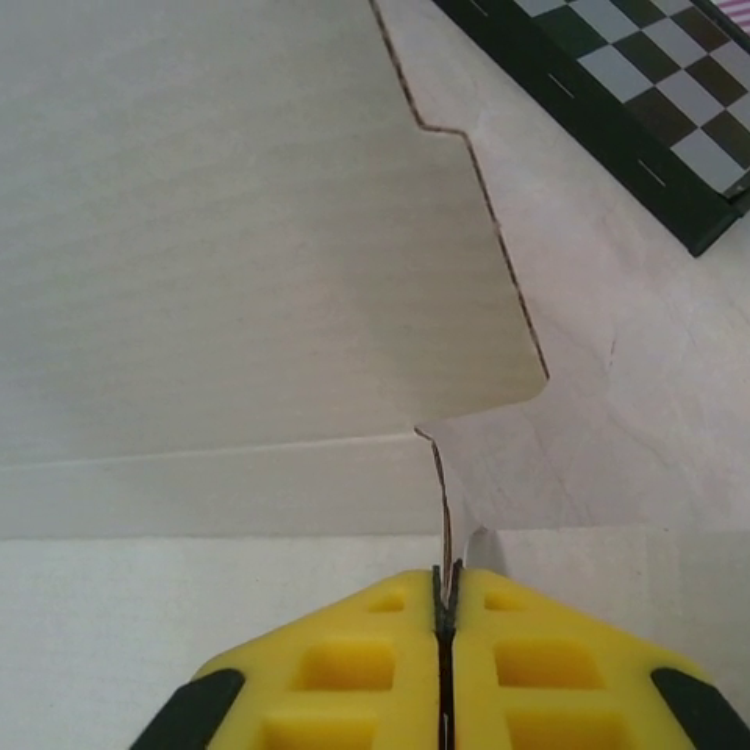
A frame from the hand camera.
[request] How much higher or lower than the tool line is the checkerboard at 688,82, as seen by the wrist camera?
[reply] 7.0 cm up in the wrist view.
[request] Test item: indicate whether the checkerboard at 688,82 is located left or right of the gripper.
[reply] From what I can see, right.
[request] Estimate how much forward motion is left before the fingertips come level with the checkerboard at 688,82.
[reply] 38.0 cm more.
